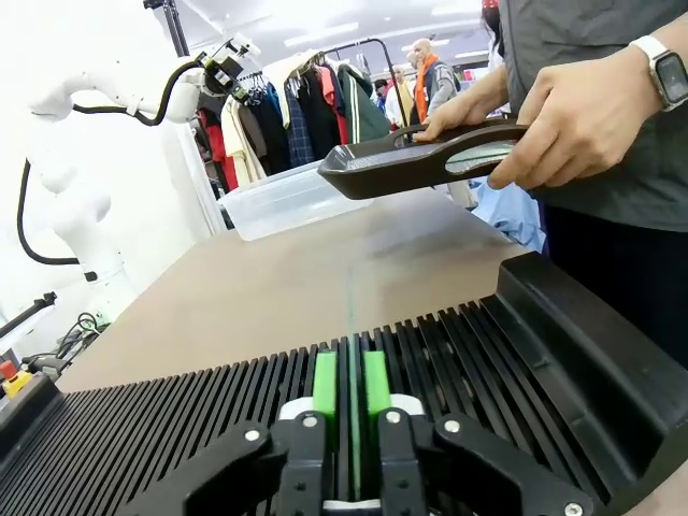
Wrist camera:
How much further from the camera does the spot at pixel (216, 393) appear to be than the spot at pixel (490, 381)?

0.061 m

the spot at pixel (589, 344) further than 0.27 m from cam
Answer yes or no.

no

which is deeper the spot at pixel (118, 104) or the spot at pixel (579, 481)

the spot at pixel (118, 104)

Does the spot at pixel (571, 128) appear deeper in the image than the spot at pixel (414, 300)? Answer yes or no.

no

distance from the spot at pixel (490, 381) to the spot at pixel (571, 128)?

0.198 m

